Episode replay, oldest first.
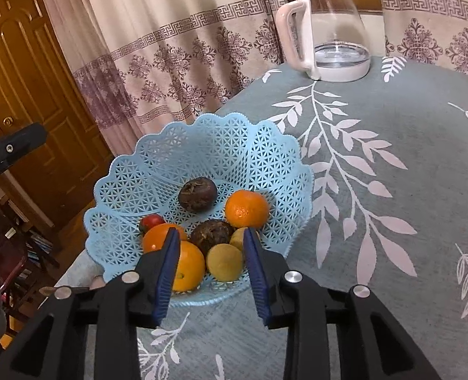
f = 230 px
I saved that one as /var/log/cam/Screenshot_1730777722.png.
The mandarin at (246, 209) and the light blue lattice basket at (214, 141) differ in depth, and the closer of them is the mandarin.
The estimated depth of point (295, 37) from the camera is 34.2 cm.
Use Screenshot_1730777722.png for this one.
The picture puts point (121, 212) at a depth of 22.8 cm.
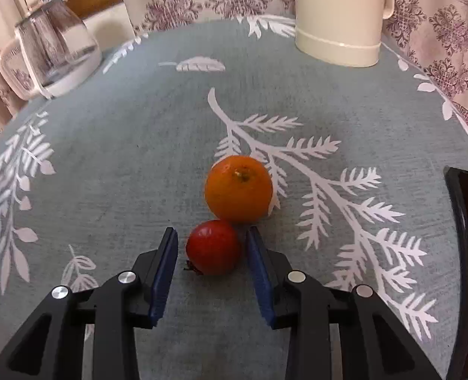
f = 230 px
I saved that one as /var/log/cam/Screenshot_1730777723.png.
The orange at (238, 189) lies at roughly 11.9 cm from the camera.
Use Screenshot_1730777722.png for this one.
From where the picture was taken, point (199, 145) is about 27.7 cm away.
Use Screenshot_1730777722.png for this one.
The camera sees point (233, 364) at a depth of 13.6 cm.
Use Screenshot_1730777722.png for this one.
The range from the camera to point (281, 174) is 22.3 cm.
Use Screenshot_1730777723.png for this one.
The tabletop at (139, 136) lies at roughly 19.7 cm from the camera.
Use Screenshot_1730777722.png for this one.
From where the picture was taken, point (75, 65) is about 101.8 cm away.
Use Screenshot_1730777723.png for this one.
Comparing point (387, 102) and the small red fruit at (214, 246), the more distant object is point (387, 102).
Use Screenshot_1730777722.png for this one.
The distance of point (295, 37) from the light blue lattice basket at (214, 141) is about 26.5 cm.
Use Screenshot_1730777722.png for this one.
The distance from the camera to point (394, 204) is 18.5 cm.
